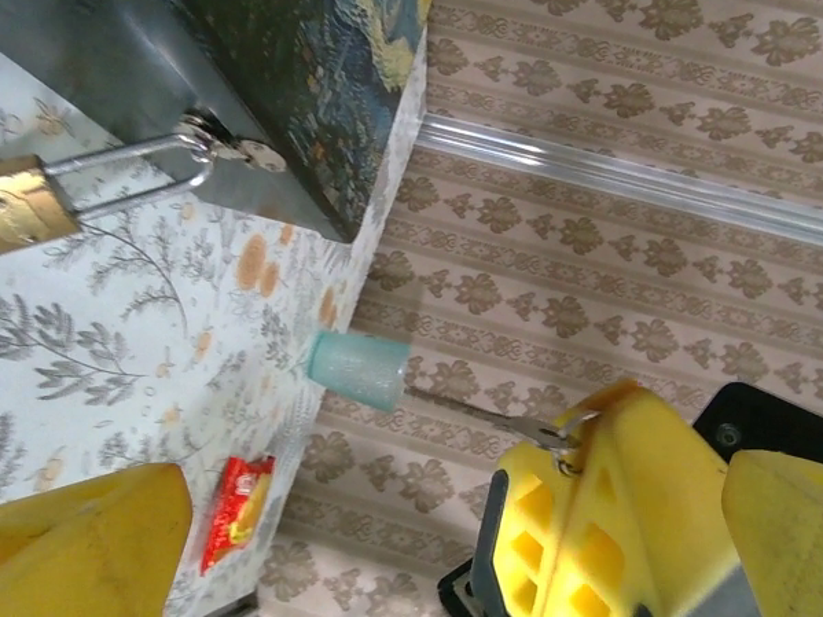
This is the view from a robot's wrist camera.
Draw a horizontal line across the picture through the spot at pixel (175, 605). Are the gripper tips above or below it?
Above.
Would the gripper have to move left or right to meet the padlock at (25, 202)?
Left.
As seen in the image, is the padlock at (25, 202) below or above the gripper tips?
Above.
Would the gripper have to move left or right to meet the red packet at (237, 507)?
Left.
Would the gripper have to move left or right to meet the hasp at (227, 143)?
Left.
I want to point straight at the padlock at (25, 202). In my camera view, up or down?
Up.
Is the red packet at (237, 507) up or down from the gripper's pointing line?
Down.
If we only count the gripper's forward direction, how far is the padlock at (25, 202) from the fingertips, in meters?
~0.083 metres.
